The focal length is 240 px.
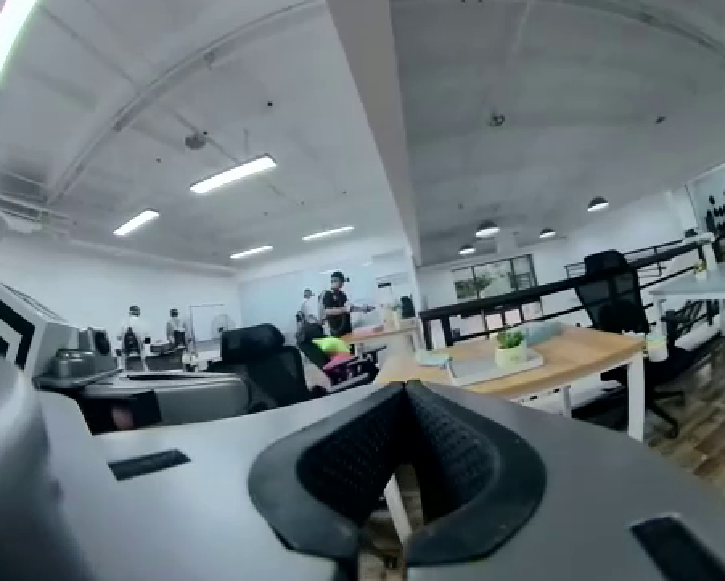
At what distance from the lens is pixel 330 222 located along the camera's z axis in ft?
21.901

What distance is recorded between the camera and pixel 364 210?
649.3 centimetres

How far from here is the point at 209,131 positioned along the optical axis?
278.6 centimetres

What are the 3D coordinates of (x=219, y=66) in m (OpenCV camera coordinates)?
(-1.634, -2.232, 1.824)

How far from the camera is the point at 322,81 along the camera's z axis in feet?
7.521

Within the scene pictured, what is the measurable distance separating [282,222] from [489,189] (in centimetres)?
577.9

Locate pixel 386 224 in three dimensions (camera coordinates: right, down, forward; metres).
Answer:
(0.638, -1.824, 6.559)

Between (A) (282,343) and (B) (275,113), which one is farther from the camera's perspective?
(B) (275,113)

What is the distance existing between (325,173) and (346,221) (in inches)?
86.82

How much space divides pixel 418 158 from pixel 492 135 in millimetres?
1447

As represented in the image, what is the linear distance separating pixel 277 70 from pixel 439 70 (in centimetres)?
187.4

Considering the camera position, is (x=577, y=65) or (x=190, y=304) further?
(x=190, y=304)

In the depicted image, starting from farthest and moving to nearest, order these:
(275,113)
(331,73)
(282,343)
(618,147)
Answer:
1. (618,147)
2. (275,113)
3. (331,73)
4. (282,343)

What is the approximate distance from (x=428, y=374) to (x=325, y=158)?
405.0 cm

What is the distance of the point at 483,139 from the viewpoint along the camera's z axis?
3485 millimetres

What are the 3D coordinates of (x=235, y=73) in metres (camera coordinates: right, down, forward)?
(-1.500, -2.251, 1.961)

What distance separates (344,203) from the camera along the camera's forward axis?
6.046m

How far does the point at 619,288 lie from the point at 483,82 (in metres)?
2.979

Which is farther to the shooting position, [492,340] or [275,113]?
[275,113]

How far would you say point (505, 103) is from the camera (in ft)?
8.423

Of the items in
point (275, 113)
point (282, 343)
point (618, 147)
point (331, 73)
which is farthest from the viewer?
point (618, 147)

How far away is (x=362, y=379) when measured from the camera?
140.4 cm

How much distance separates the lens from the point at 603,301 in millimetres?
1199
